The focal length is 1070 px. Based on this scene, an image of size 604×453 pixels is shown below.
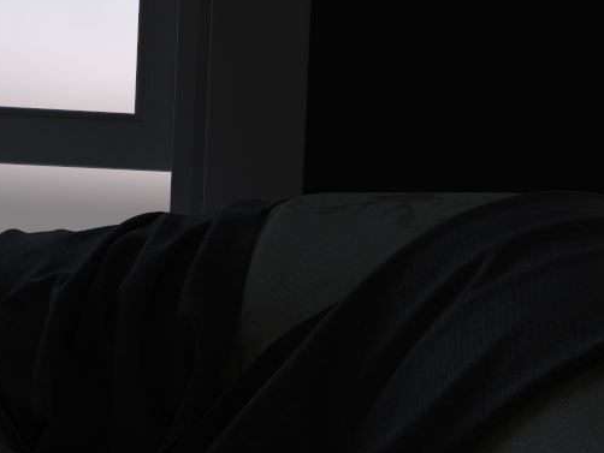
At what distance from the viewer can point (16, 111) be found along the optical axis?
201 centimetres

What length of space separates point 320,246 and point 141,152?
2.83 feet

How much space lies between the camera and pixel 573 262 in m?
0.92

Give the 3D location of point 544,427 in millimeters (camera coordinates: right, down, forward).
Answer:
(181, 150, 787)

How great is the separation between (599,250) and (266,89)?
1.11m

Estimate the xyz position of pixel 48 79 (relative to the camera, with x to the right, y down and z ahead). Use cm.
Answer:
(-47, -27, 203)

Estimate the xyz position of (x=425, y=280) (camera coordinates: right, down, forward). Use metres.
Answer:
(0.12, 0.05, 1.06)

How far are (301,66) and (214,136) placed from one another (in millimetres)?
202

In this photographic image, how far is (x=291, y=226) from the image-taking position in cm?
130

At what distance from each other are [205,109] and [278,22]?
21cm

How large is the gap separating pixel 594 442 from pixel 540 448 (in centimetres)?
6

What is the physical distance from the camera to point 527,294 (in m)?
0.91

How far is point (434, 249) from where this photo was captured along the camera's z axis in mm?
1080

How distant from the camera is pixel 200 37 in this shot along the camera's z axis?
199 cm

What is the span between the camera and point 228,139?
1941 mm

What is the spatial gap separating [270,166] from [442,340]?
1022 mm

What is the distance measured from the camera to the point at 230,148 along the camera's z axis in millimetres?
1942

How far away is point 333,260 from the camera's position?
3.93 feet
